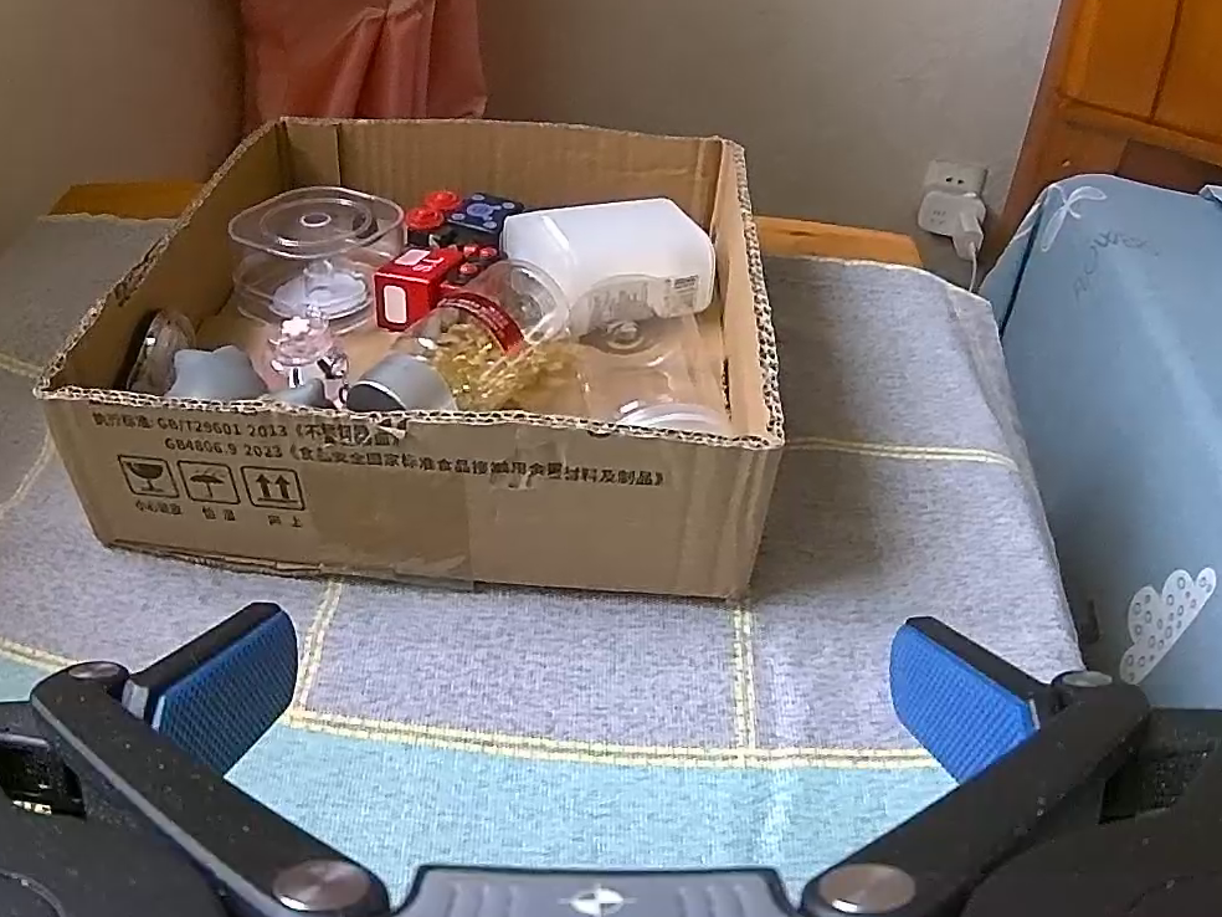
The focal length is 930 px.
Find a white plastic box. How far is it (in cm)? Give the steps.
Pixel: (617, 261)
Edge pixels: (545, 273), (714, 253)
Size in the image = sqrt((714 - 545)^2 + (273 - 253)^2) = 170 px
Real size: about 7.9 cm
Depth = focal length * real size / size in the image = 930 * 7.9 / 170 = 43.2 cm
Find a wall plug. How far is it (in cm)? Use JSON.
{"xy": [953, 199], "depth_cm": 118.2}
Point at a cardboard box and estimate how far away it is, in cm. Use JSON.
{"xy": [431, 510], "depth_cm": 30.2}
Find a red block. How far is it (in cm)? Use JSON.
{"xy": [412, 286], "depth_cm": 39.6}
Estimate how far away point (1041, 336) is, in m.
0.935
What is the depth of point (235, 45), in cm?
88.5
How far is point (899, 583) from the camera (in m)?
0.345
